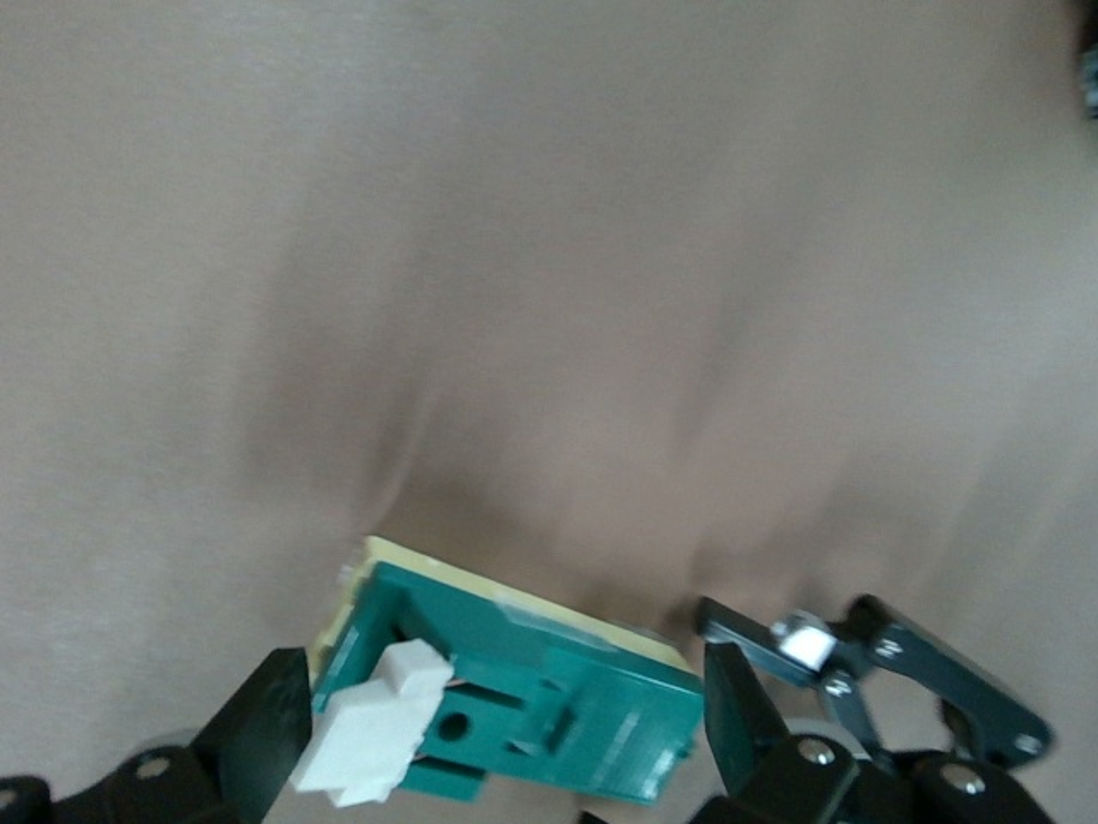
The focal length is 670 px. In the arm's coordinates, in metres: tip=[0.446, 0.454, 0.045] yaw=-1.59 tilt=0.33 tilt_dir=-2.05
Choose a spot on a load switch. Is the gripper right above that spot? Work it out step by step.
Load switch: pixel (549, 687)
Where the gripper would land: (499, 633)
Gap right in the picture ≈ 0.014 m
Gap up in the picture ≈ -0.023 m
Picture right, in the arm's axes = (cos(yaw), sin(yaw)) = (cos(-1.59), sin(-1.59)) = (-0.019, -1.000)
Picture up, in the arm's axes = (-sin(yaw), cos(yaw)) = (1.000, -0.019)
Move = gap right * picture right + gap up * picture up = 0.014 * (-0.019, -1.000) + (-0.023) * (1.000, -0.019) = (-0.023, -0.014) m
New position = tip + move = (0.446, 0.454) + (-0.023, -0.014) = (0.423, 0.440) m
Length of the move = sqrt((-0.023)^2 + (-0.014)^2) = 0.027 m
Lined up (within 0.02 m)? 0.027 >= 0.02, so no
